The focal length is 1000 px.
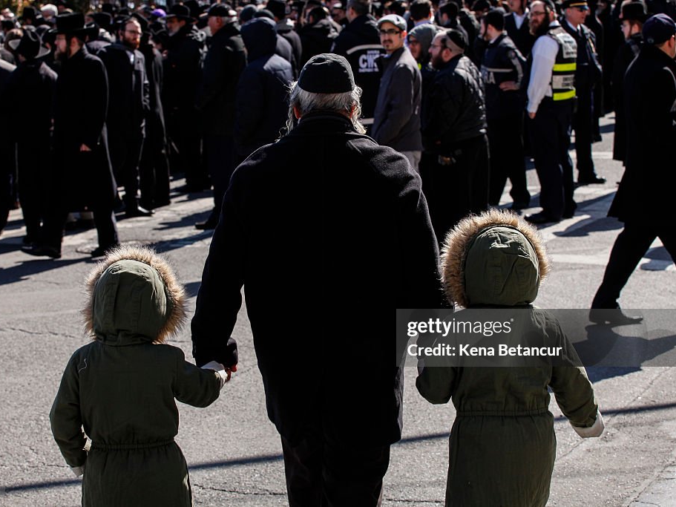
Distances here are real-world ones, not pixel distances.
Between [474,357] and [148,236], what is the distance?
7198 millimetres

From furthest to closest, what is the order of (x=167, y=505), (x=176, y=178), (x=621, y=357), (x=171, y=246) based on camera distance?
(x=176, y=178), (x=171, y=246), (x=621, y=357), (x=167, y=505)

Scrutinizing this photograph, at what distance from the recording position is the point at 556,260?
8.30m

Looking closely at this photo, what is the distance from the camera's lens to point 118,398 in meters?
3.18

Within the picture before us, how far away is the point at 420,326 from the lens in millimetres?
3290

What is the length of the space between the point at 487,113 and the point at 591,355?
16.5 ft

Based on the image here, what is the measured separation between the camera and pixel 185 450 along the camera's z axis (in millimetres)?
4907

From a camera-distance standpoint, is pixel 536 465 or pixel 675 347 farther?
pixel 675 347

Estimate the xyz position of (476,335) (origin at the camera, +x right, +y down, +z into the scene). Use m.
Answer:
(0.45, 0.27, 3.25)

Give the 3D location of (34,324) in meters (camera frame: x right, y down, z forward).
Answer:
(-2.15, 0.50, 7.04)

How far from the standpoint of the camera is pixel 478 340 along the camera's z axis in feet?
10.6

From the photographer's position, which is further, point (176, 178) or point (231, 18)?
point (176, 178)

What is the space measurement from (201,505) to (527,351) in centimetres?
179

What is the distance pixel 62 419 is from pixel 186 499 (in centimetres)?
48

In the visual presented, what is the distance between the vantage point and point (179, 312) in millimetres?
3406

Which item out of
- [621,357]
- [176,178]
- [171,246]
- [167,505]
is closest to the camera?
[167,505]

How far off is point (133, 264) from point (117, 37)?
35.7ft

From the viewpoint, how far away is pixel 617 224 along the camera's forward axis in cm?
958

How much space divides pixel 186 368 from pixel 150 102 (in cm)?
842

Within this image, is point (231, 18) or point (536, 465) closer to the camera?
point (536, 465)

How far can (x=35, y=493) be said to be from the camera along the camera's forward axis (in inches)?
175

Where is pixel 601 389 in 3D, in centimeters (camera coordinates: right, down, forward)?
(145, 75, 551)

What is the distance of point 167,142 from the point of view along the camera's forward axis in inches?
506
